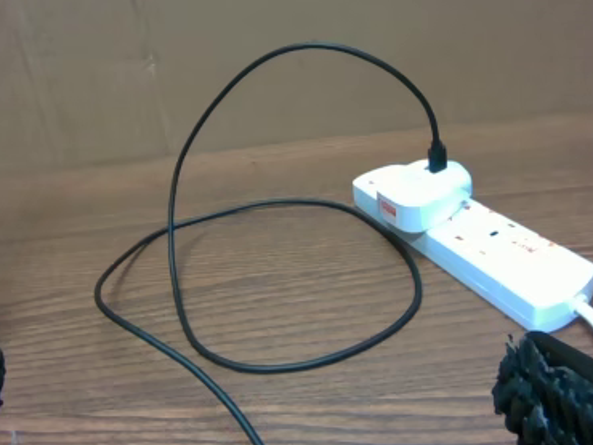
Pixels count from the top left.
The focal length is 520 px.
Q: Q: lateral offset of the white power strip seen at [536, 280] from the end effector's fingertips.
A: 0.170 m to the right
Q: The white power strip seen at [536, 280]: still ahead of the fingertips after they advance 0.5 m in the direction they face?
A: No
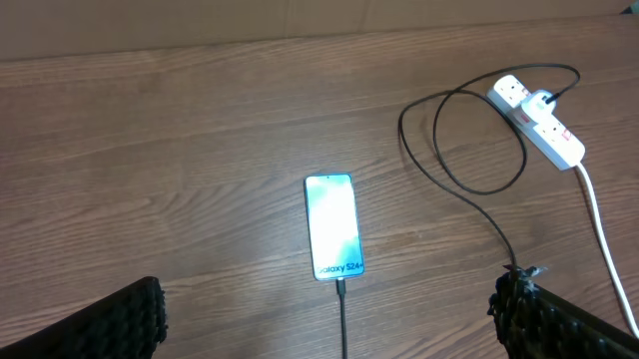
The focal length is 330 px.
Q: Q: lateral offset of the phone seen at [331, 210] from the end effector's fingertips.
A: 0.017 m to the right
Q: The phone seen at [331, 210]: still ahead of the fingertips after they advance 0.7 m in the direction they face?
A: No
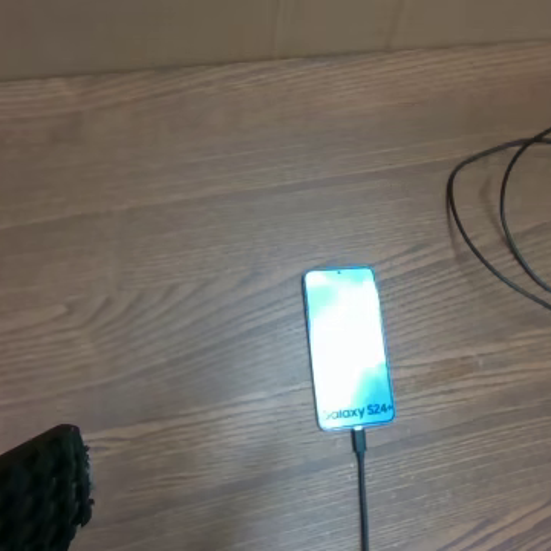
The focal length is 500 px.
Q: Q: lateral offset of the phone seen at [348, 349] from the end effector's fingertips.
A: 0.020 m to the right
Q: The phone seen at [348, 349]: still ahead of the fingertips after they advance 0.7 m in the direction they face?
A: No
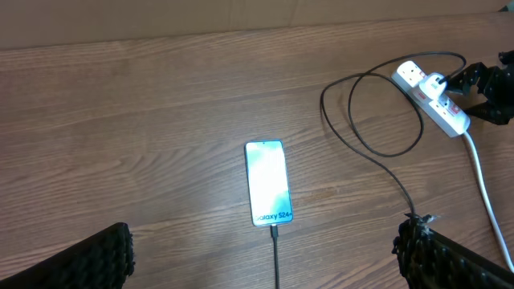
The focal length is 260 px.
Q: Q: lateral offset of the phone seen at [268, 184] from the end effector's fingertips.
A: 0.020 m to the right
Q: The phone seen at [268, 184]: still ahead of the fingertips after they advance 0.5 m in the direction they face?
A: No
